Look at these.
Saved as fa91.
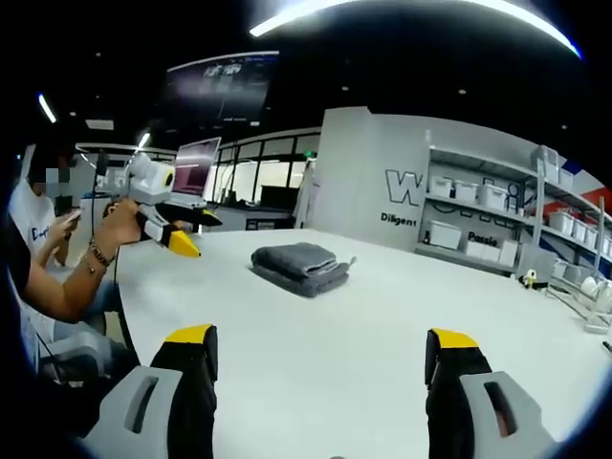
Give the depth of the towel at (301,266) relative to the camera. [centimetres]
The camera is 40 centimeters from the towel at (301,266).

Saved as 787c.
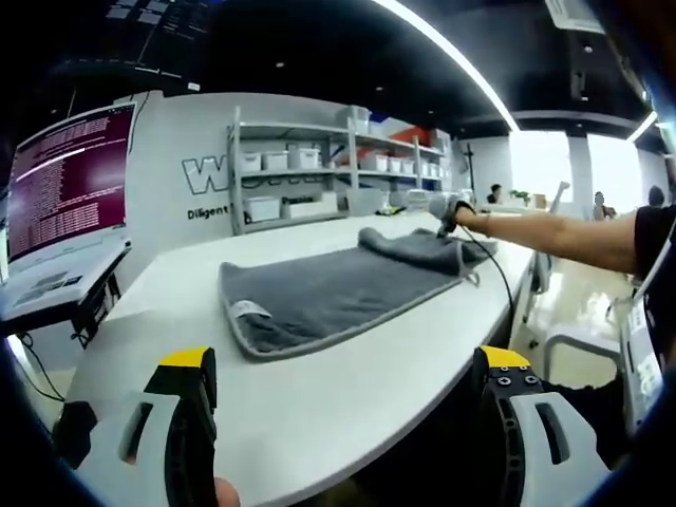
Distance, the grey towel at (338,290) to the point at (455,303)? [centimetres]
It's about 18 centimeters.

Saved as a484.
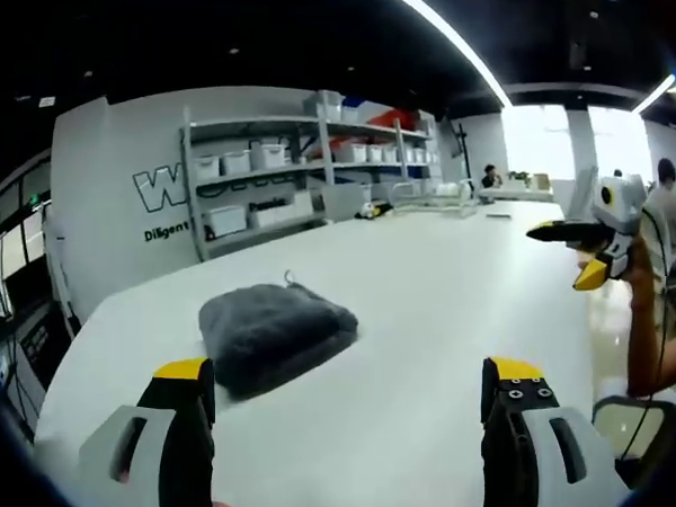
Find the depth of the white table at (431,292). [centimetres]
The white table at (431,292) sits about 39 centimeters away.

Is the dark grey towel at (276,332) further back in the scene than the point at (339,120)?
No.

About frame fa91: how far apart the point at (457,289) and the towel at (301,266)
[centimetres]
Roughly 51 centimeters.

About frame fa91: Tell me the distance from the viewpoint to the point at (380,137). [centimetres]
It's 268 centimeters away.

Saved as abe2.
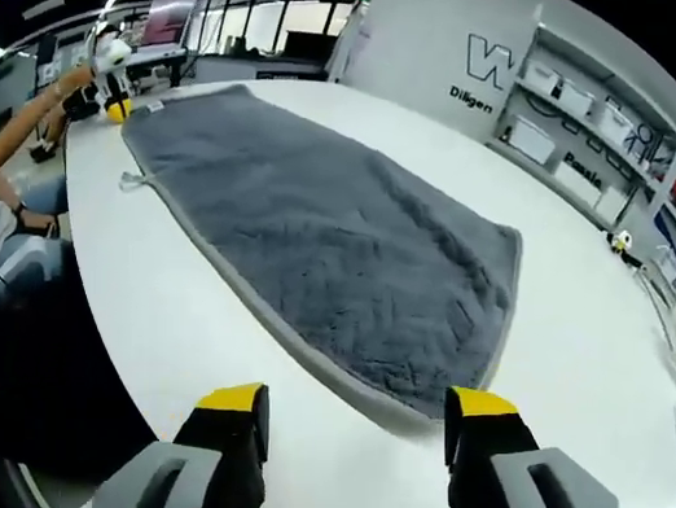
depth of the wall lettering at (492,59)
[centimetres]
Its depth is about 180 centimeters.

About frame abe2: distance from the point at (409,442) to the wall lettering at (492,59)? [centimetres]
It comes to 295 centimeters.

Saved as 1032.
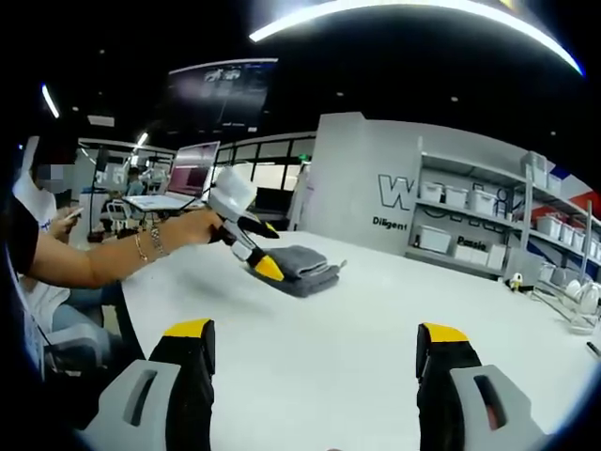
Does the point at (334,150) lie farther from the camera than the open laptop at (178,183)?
Yes.

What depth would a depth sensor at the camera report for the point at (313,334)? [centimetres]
The point at (313,334) sits about 28 centimeters away.

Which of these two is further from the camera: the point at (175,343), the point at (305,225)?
The point at (305,225) is the farther one.

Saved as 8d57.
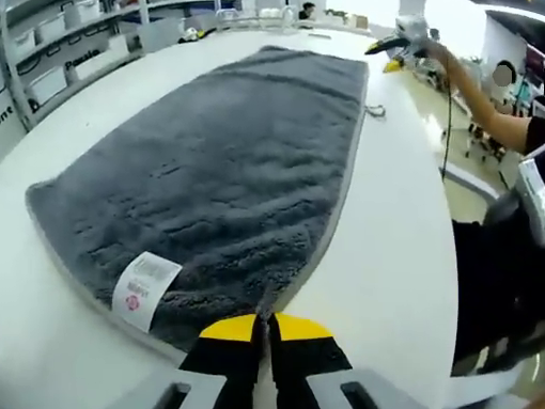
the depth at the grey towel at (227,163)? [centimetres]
20 centimeters from the camera.

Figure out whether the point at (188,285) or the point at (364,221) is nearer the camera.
The point at (188,285) is nearer the lens.

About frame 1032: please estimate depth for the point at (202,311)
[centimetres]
Looks like 26 centimeters.

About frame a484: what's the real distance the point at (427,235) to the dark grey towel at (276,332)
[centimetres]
66 centimeters or so.

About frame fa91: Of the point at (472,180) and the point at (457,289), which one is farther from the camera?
The point at (472,180), it's more distant.

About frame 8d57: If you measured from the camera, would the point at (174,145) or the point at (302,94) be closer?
The point at (174,145) is closer.

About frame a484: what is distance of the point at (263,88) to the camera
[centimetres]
I'd say 258 centimeters.

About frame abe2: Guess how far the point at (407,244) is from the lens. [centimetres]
25 centimeters, roughly.

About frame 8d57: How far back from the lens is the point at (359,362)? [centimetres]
It's 10 centimeters away.

